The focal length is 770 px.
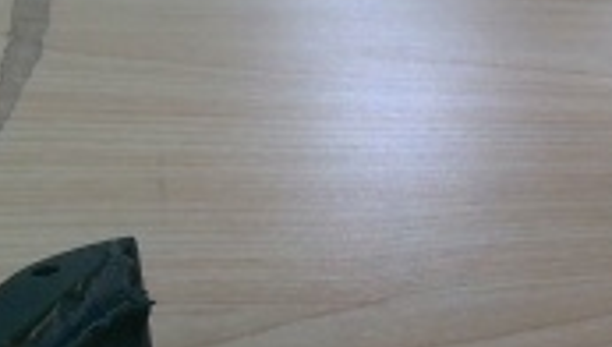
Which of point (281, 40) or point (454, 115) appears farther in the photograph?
point (281, 40)

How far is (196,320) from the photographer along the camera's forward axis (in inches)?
5.90

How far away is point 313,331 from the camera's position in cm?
14.9

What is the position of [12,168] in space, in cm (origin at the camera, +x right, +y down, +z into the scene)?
(-6.1, 0.0, 17.9)

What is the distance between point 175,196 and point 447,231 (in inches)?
2.38

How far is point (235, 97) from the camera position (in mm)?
206

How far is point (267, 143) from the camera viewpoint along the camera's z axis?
19.2cm

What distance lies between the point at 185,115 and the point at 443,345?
8.9 centimetres

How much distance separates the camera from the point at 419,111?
0.684ft

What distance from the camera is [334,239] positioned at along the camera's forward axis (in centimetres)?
16.9

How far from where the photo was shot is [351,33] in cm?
23.6

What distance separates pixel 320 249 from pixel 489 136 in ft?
0.211

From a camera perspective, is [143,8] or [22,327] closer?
[22,327]

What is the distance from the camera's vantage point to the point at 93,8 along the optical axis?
232 millimetres

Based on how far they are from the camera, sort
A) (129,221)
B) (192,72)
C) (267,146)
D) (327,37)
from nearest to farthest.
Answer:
1. (129,221)
2. (267,146)
3. (192,72)
4. (327,37)

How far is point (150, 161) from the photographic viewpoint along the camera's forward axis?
0.185 meters

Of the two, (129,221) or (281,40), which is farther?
(281,40)

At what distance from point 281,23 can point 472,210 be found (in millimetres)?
90

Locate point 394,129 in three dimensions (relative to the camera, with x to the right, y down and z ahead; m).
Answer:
(0.023, -0.011, 0.201)

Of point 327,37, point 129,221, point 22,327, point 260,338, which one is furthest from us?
point 327,37

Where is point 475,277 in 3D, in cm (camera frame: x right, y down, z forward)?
(3.7, 2.2, 16.2)
